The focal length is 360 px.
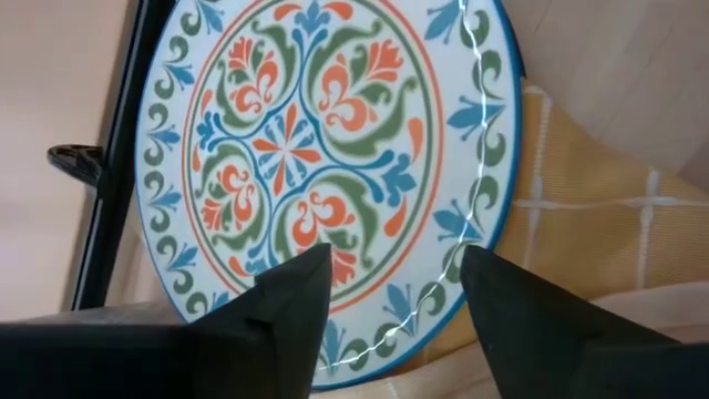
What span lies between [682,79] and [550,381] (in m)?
0.101

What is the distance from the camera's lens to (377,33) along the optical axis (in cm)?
14.8

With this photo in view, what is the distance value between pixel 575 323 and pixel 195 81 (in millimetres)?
215

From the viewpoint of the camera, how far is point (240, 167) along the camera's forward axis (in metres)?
0.192

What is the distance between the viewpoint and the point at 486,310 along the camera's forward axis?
0.088m

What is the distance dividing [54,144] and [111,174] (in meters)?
0.209

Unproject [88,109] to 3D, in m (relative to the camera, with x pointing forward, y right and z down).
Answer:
(0.357, -0.271, -0.095)

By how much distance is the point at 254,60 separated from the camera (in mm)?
186

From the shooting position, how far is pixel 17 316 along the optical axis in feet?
1.568

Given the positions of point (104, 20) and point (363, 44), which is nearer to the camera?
point (363, 44)

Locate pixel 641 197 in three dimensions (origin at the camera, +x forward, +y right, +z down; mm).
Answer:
(105, 84, -2)

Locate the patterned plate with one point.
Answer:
(321, 155)

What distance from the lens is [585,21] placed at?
11.9 centimetres

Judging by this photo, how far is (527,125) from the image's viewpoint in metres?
0.119

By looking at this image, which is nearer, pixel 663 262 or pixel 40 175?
pixel 663 262

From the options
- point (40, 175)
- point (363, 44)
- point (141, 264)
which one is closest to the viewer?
point (363, 44)

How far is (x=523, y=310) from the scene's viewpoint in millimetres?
72

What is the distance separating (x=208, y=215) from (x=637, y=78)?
0.202m
